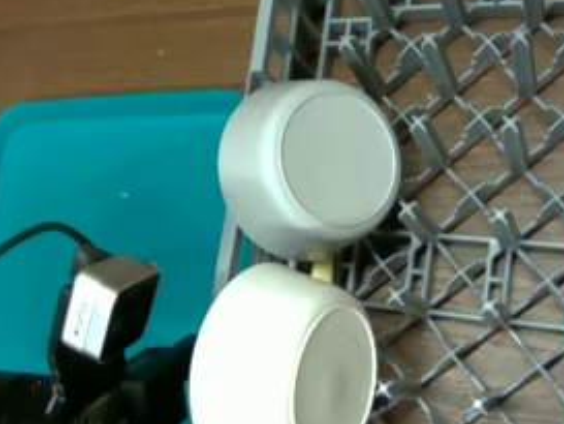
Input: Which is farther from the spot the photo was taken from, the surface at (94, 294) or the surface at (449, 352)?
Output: the surface at (449, 352)
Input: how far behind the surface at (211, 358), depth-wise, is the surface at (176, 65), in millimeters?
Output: 279mm
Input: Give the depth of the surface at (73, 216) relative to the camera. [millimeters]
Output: 601mm
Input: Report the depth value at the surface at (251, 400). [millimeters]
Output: 308mm
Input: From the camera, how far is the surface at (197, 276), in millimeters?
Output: 535mm
